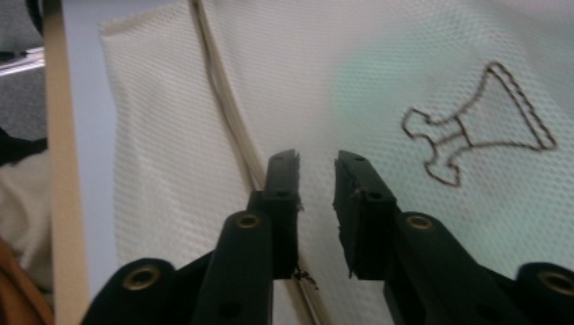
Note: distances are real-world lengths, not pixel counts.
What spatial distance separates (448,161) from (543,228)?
0.169 ft

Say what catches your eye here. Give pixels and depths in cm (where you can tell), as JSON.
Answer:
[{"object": "drawstring cord", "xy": [224, 102]}, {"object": "dark outline motif", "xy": [474, 125], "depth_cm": 16.5}]

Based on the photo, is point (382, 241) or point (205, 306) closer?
point (205, 306)

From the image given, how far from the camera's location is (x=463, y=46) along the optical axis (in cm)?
18.8

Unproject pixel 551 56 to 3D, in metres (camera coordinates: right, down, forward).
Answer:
(0.165, -0.066, 0.183)

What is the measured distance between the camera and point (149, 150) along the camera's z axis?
0.173 m

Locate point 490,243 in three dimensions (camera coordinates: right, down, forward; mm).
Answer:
(100, 40, 143)

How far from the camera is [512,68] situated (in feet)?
0.565

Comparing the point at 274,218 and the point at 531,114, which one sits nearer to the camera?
the point at 274,218

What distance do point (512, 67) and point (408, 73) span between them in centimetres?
5.7

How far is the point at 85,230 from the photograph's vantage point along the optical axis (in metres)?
0.164

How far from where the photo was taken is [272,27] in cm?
22.3

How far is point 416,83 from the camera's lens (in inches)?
7.28

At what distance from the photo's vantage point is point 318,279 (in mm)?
142

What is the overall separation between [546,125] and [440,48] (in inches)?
3.03

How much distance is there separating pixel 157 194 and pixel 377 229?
12.9 cm

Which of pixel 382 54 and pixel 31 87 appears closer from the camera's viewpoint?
pixel 382 54

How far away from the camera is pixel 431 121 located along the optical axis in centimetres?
16.9
